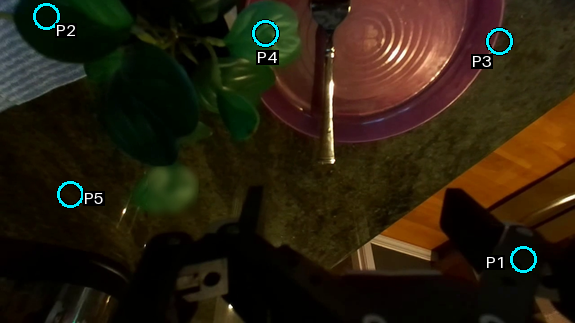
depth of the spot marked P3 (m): 0.263
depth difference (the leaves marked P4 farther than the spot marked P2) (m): 0.045
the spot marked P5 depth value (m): 0.399
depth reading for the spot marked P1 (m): 0.093
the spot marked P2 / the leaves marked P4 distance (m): 0.084
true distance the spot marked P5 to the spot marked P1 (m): 0.451
